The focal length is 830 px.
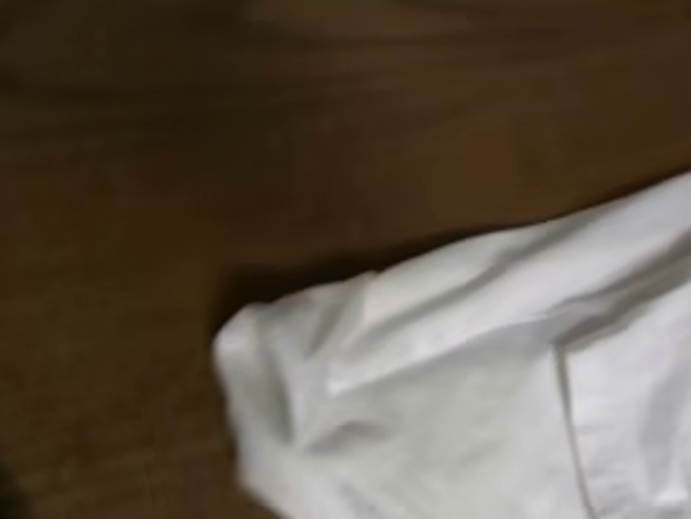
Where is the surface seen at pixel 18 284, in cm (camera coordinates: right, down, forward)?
(-13.2, 1.1, 36.2)

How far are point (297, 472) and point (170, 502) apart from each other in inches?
2.04

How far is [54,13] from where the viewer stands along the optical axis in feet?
1.311

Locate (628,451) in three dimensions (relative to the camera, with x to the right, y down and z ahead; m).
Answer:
(0.127, 0.086, 0.350)

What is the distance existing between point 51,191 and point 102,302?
54 millimetres

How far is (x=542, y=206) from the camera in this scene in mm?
395

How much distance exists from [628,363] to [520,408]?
56 mm

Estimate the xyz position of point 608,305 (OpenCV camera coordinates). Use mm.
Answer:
(124, 21, 372)

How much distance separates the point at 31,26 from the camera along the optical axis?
39.6 cm

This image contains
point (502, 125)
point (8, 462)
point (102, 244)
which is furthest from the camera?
point (502, 125)

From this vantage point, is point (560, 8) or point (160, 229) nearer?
point (160, 229)

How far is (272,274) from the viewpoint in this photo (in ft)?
1.223

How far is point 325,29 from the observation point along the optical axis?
41.1cm

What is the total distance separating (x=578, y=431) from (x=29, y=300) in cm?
23.8

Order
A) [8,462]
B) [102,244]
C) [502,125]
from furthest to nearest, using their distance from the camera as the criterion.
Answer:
[502,125]
[102,244]
[8,462]

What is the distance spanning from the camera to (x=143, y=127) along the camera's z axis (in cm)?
38.7

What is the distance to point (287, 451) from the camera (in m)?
0.341

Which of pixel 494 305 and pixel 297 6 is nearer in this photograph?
pixel 494 305

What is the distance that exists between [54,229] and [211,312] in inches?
2.90

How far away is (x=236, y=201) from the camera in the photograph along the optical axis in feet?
1.250

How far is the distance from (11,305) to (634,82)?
31.4cm

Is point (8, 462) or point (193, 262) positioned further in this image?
point (193, 262)

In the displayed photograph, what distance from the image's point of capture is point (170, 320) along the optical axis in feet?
1.191
